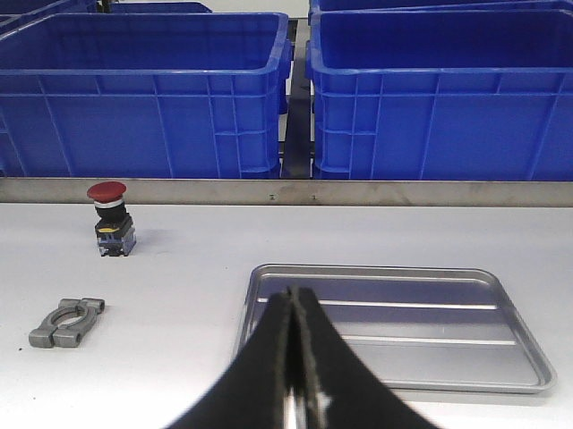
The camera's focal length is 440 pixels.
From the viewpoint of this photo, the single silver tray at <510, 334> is 0.37m away.
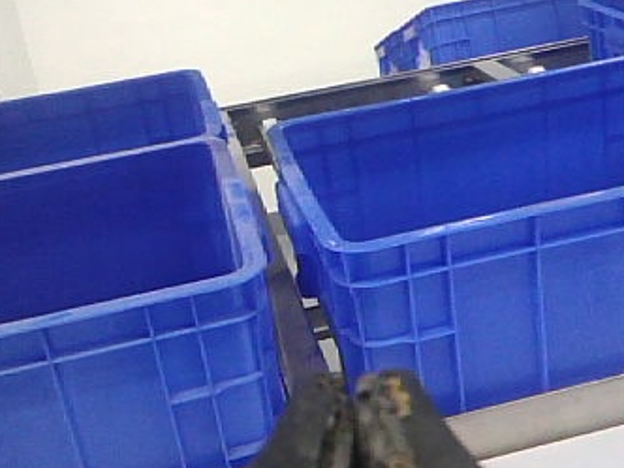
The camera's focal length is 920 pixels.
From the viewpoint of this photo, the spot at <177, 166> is 0.87m away.
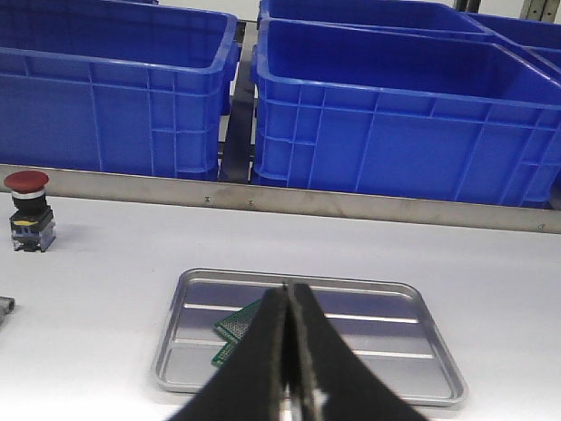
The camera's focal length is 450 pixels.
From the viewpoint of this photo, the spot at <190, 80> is 0.51m away.
